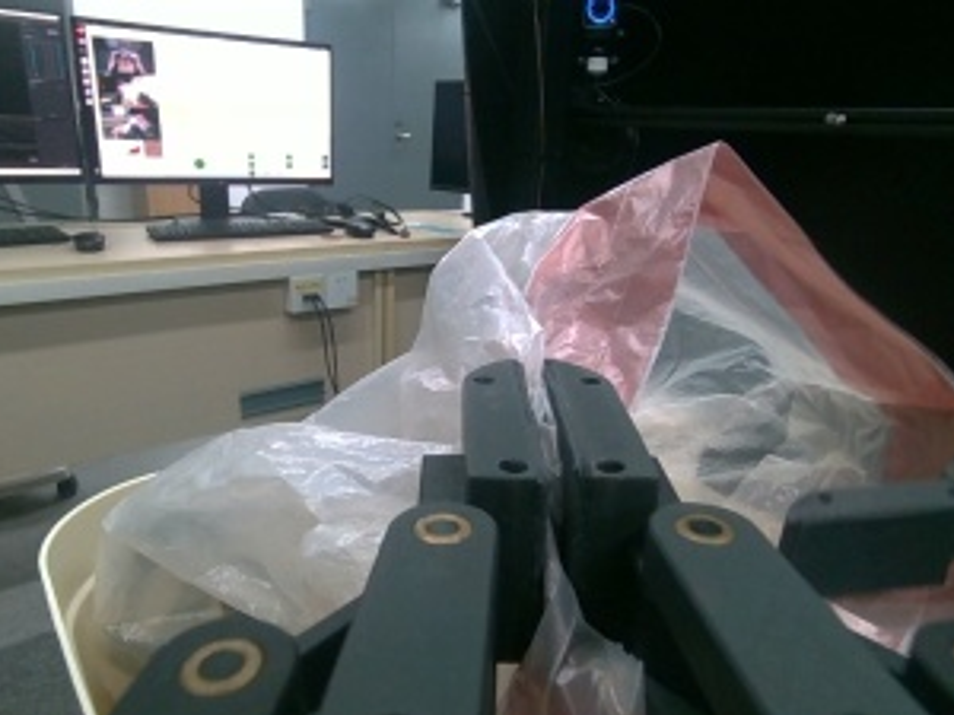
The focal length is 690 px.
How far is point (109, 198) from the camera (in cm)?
190.5
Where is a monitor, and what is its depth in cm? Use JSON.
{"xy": [201, 103], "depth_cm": 165.6}
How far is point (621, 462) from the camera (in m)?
0.081
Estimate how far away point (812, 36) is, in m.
1.096
